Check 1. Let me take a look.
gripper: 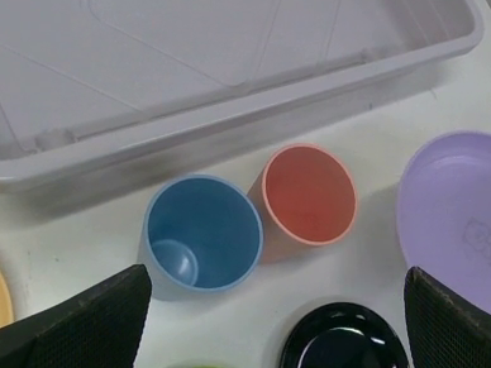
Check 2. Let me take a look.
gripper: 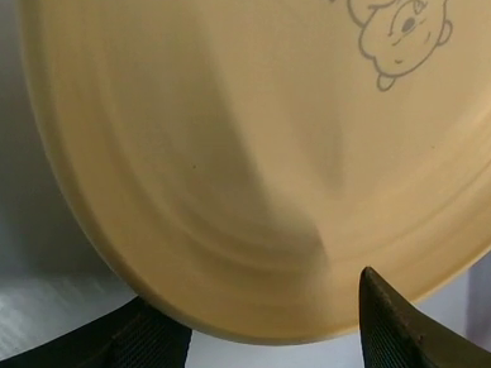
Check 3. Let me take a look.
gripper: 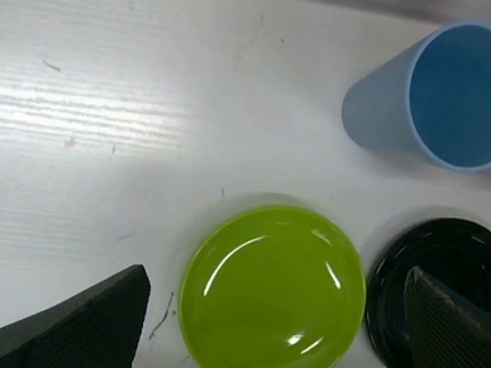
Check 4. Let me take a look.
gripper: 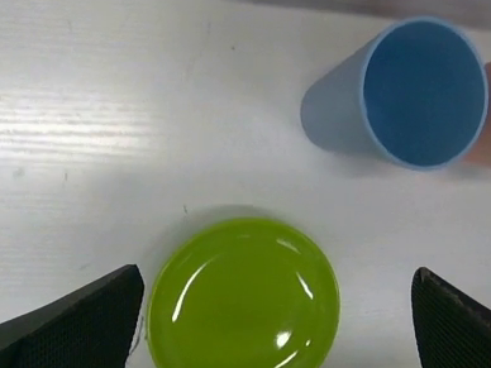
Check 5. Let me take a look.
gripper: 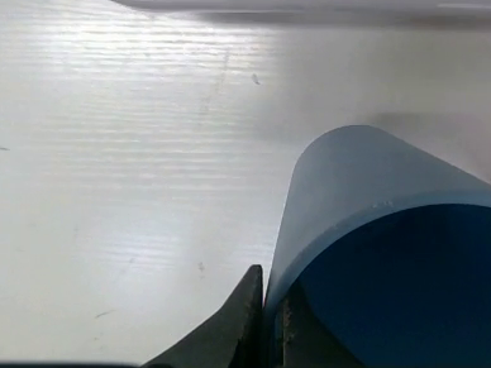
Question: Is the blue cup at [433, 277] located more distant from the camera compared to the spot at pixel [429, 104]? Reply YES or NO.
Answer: NO

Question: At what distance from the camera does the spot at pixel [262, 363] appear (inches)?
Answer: 3 in, roughly.

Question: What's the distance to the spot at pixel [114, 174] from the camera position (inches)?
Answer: Looks like 13 in.

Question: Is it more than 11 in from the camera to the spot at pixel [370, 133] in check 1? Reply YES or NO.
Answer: YES

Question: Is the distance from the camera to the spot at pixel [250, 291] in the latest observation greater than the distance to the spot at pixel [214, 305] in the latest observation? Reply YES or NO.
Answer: NO

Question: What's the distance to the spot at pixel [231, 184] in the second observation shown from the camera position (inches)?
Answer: Close to 5 in.

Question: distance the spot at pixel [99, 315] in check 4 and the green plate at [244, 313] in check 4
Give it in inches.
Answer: Approximately 11 in.

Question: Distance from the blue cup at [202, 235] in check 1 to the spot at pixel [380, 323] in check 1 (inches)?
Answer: About 8 in, straight-line.

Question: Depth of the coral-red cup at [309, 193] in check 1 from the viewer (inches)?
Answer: About 18 in from the camera.

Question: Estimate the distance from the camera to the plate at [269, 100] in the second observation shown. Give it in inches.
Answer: About 5 in.

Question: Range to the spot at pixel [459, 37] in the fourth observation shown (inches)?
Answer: It's roughly 11 in from the lens.

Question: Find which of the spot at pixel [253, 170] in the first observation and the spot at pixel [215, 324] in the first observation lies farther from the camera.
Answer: The spot at pixel [253, 170] in the first observation lies farther out.

